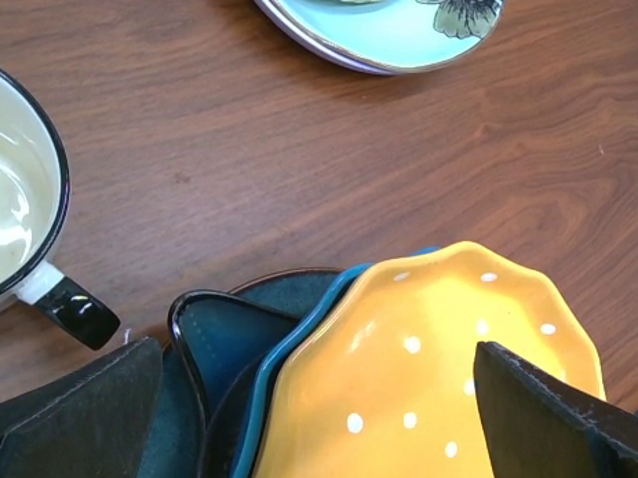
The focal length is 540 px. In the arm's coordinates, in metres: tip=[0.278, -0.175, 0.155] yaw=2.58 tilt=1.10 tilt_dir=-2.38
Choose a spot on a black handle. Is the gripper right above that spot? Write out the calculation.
Black handle: at (84, 317)
Where the gripper would land: (226, 360)
Gap right in the image ≈ -0.057 m
Gap up in the image ≈ 0.013 m
Image right, in the arm's axes = (cos(yaw), sin(yaw)) = (cos(2.58), sin(2.58)) = (-0.846, 0.533)
Image up, in the arm's axes = (-sin(yaw), cos(yaw)) = (-0.533, -0.846)
Move = gap right × image right + gap up × image up = -0.057 × (-0.846, 0.533) + 0.013 × (-0.533, -0.846) = (0.041, -0.041) m
Target = tip + move = (0.278, -0.175) + (0.041, -0.041) = (0.319, -0.216) m
Length of the move = √(0.041² + (-0.041)²) = 0.058 m
Lined up (within 0.02 m)? 0.058 ≥ 0.02, so no
